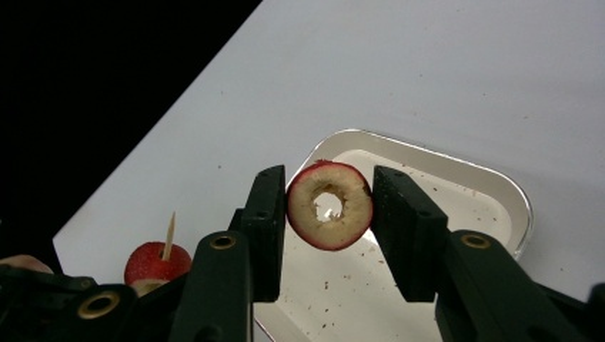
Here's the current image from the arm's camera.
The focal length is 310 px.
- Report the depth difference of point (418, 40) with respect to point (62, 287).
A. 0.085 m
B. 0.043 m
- A.
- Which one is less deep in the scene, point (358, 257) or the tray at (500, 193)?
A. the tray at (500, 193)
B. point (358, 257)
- A.
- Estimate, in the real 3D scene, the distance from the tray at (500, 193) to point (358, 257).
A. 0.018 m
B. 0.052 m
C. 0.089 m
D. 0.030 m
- C.
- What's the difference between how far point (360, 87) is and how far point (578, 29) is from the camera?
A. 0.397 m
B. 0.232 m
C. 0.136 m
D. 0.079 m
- D.
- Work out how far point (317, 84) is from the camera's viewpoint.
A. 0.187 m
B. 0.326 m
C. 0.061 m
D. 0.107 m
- B.
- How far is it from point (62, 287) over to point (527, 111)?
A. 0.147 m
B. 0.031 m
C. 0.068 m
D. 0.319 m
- D.
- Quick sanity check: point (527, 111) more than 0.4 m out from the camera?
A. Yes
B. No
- B.
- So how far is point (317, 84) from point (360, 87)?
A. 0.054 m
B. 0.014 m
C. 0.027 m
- A.
